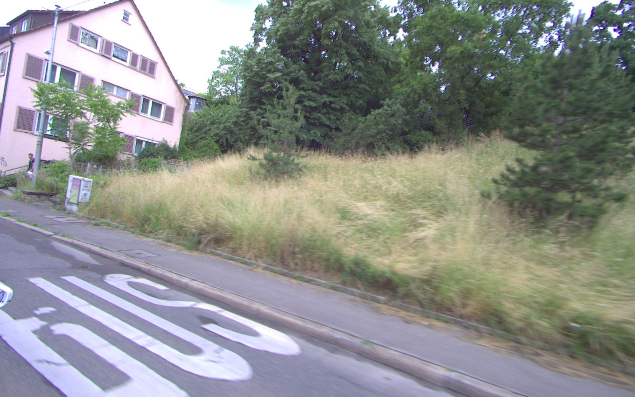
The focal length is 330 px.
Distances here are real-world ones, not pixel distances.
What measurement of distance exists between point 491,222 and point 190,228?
7.47 meters

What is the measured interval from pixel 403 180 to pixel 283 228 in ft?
17.3

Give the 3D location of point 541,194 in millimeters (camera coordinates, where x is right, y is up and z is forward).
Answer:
(5974, 325, 8749)

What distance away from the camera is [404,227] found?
876cm

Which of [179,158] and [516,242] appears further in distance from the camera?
[179,158]

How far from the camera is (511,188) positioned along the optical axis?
828 cm

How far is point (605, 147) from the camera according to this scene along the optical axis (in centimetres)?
704

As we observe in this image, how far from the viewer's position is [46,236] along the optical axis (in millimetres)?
8197

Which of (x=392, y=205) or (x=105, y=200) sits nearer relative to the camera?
(x=392, y=205)

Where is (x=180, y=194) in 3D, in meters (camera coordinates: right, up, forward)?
(-4.69, 0.41, 11.03)

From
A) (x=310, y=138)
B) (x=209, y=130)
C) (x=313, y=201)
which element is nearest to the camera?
(x=313, y=201)

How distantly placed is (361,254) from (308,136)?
18.2 meters

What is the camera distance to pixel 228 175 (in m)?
14.5

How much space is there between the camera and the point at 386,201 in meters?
10.0

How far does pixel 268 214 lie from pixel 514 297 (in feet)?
16.7

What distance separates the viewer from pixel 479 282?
5.08 meters

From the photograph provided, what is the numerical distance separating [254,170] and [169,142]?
13.3 m

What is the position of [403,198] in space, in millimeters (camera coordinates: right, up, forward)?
(2645, 271, 10190)

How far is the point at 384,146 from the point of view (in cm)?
2209

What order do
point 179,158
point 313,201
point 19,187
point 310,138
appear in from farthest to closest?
point 179,158, point 310,138, point 19,187, point 313,201

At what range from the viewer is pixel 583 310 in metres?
4.23

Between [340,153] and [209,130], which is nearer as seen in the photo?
[340,153]

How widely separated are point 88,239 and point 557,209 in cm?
1119
